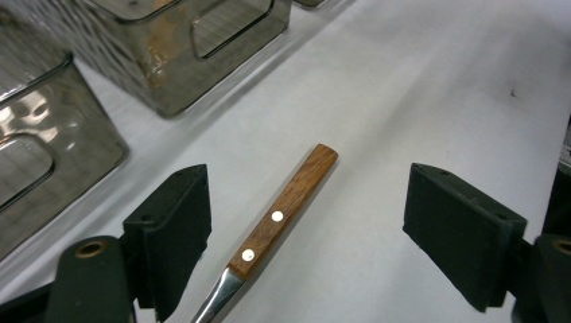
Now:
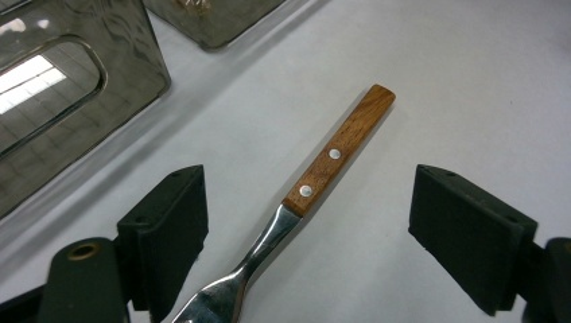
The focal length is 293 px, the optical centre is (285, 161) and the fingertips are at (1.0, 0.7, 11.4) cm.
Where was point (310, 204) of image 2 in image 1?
[252, 268]
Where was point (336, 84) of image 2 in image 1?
[284, 144]
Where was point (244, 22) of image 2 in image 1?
[199, 89]
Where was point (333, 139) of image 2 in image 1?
[277, 201]
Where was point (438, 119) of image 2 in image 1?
[380, 172]
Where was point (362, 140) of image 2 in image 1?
[306, 200]
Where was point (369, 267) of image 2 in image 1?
out of view
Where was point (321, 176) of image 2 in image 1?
[263, 240]
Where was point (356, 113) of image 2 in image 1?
[299, 174]
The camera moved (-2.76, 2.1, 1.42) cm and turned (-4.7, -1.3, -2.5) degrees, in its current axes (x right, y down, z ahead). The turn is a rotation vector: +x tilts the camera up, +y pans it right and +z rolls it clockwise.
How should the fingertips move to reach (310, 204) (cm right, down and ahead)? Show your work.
Same point in image 1: (252, 268)
Lens distortion: small
Corrected for the turn = (252, 268) rotated by (4.7, 1.3, 2.5) degrees = (255, 240)
Parallax in x = 255 - 310 = -55 px
Pixels from centre = 255 - 285 = -30 px
Depth = (focal length * move right - pixels from centre * move ahead) / parallax = (293 * (-2.76) - (-30) * 1.42) / (-55) = (-808.68 - (-42.6)) / (-55) = -766.08 / (-55) = 13.9 cm
Right of the camera = (x - centre x) * depth / focal length = (310 - 285) * 13.9 / 293 = 1.2 cm
Down from the camera = (y - centre y) * depth / focal length = (204 - 161) * 13.9 / 293 = 2.0 cm
From the fingertips = (right, down, depth) - fingertips = (1.2, 2.0, 13.9) - (1.0, 0.7, 11.4) = (0.2, 1.3, 2.5) cm
Between the fingers? no
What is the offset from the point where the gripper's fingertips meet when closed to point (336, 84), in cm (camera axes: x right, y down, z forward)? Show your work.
Same point in image 1: (284, 144)
Lens distortion: small
Corrected for the turn = (284, 144) rotated by (4.7, 1.3, 2.5) degrees = (292, 120)
Parallax in x = 292 - 336 = -44 px
Pixels from centre = 292 - 285 = 7 px
Depth = (focal length * move right - pixels from centre * move ahead) / parallax = (293 * (-2.76) - 7 * 1.42) / (-44) = (-808.68 - 9.94) / (-44) = -818.62 / (-44) = 18.6 cm
Right of the camera = (x - centre x) * depth / focal length = (336 - 285) * 18.6 / 293 = 3.2 cm
Down from the camera = (y - centre y) * depth / focal length = (84 - 161) * 18.6 / 293 = -4.9 cm
From the fingertips = (right, down, depth) - fingertips = (3.2, -4.9, 18.6) - (1.0, 0.7, 11.4) = (2.2, -5.6, 7.2) cm
Between the fingers? no
